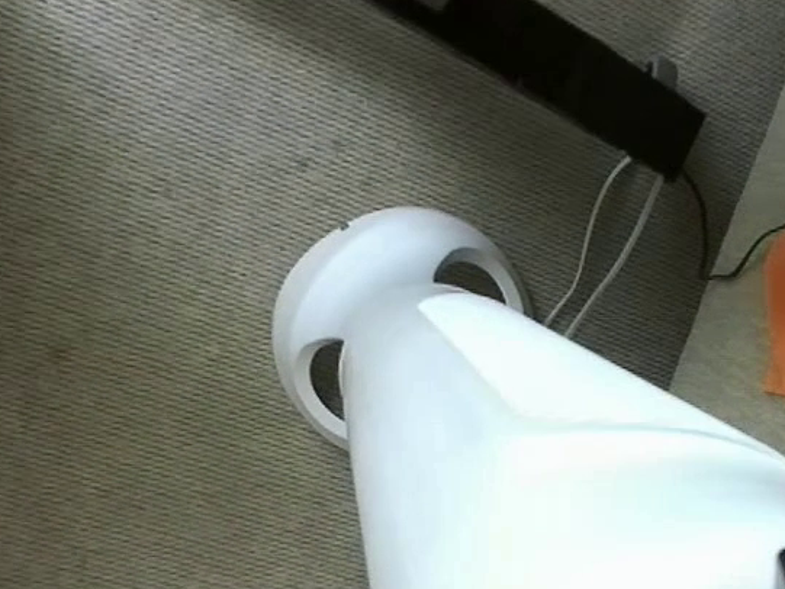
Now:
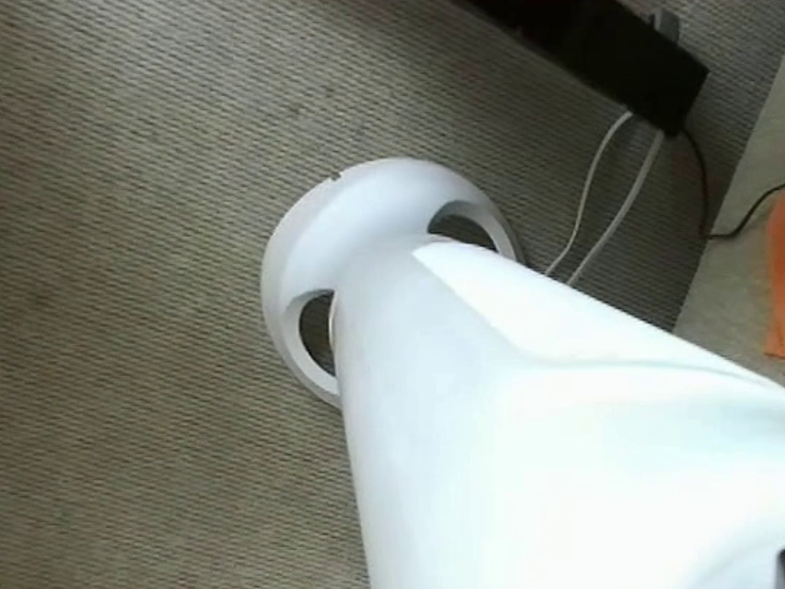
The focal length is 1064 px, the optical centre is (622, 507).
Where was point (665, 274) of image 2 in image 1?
[668, 314]
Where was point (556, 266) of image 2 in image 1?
[561, 308]
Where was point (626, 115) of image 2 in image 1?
[626, 160]
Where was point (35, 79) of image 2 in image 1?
[52, 140]
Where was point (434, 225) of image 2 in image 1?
[441, 272]
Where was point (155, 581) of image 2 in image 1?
out of view
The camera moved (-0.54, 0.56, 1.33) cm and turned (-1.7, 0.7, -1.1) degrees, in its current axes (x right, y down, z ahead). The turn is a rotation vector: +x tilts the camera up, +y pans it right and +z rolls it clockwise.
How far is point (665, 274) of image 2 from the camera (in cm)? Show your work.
Same point in image 1: (668, 314)
Lens distortion: small
Without the rotation = (668, 314) rotated by (1.7, -0.7, 1.1) degrees = (659, 282)
Disparity in y = 282 - 274 = 8 px, too small to triangulate
Depth by eye ≈ 109.8 cm
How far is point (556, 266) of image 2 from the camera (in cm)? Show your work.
Same point in image 1: (561, 308)
Lens distortion: small
Without the rotation = (561, 308) rotated by (1.7, -0.7, 1.1) degrees = (552, 274)
Disparity in y = 274 - 266 = 8 px, too small to triangulate
Depth by eye ≈ 108.6 cm
